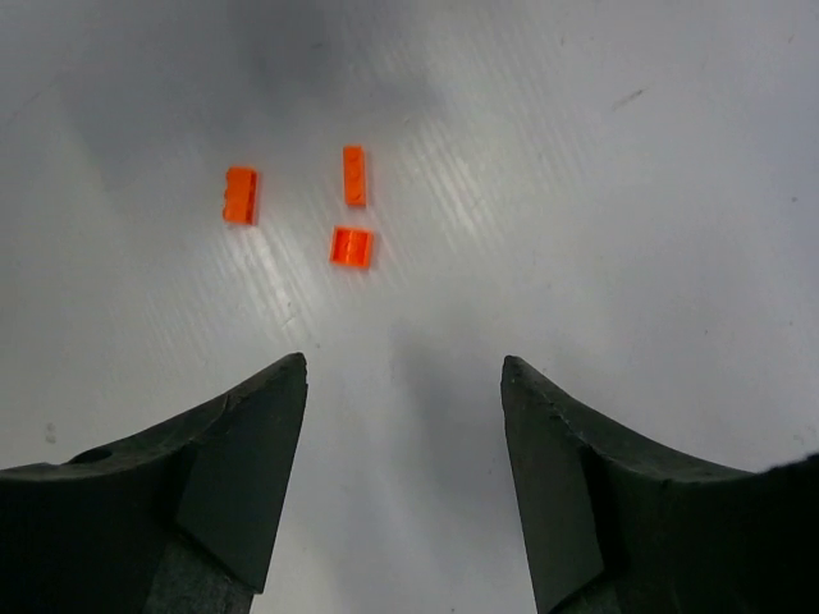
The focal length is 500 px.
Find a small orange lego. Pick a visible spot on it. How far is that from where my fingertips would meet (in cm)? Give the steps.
Where the fingertips would meet: at (401, 367), depth ≈ 14.9 cm
Small orange lego: at (351, 242), depth ≈ 21.6 cm
Ahead = object depth − fingertip depth = 21.6 − 14.9 = 6.7 cm
Right of the fingertips ≈ -2.4 cm
Down from the fingertips ≈ -4.5 cm
Total distance = √(ahead² + right² + down²) = √(6.7² + (-2.4)² + (-4.5)²) = 8.4 cm
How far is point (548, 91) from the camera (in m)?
0.21
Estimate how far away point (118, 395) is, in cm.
22.7
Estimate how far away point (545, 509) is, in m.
0.10
